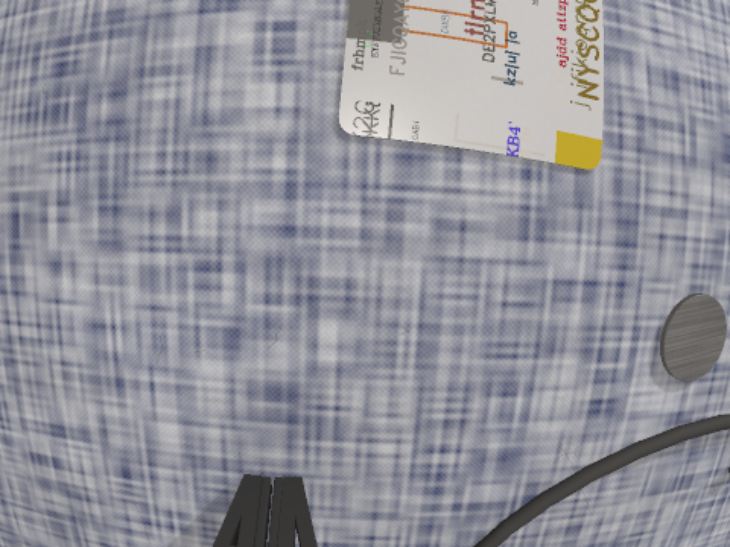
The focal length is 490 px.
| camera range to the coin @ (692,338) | 10cm |
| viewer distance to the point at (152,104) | 9cm |
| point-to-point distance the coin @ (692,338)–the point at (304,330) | 9cm |
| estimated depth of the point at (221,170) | 9cm |
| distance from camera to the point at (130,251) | 9cm |
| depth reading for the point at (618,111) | 9cm |
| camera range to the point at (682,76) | 9cm |
